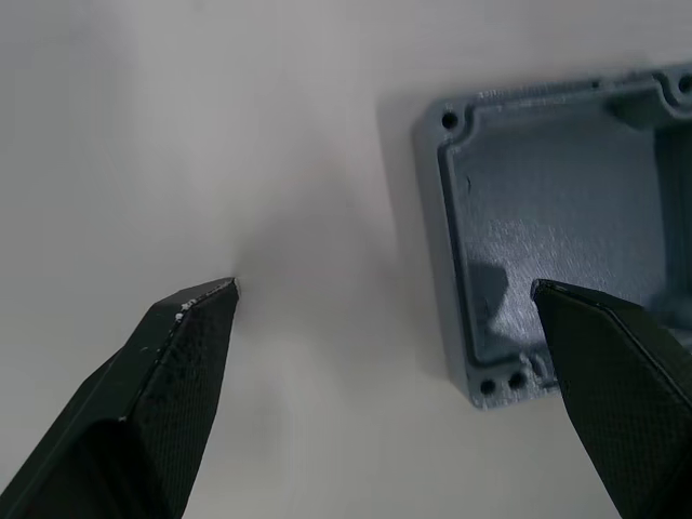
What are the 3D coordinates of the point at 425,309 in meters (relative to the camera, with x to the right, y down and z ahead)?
(0.022, 0.014, 0.121)

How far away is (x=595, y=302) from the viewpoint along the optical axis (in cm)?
7.7

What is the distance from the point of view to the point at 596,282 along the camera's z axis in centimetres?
11.9

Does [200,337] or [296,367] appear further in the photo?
[296,367]

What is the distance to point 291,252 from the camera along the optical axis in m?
0.12

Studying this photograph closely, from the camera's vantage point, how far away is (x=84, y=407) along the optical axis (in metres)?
0.06

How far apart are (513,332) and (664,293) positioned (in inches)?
1.92

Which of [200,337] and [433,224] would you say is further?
[433,224]

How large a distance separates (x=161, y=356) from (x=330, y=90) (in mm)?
84

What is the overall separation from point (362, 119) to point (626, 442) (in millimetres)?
93

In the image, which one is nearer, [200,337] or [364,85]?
[200,337]

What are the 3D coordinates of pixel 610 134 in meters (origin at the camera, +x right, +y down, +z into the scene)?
(0.074, -0.035, 0.118)

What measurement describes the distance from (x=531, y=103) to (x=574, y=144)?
2.1cm

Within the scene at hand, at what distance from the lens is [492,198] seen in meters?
0.11

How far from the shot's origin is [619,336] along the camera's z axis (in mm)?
68

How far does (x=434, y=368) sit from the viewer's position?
122 millimetres

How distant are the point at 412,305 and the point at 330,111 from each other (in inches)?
2.29

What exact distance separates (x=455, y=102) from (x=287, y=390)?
0.283 feet

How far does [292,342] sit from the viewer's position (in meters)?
0.12

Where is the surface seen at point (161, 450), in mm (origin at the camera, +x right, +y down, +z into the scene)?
(-27, 28, 61)

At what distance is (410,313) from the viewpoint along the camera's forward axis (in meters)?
0.12
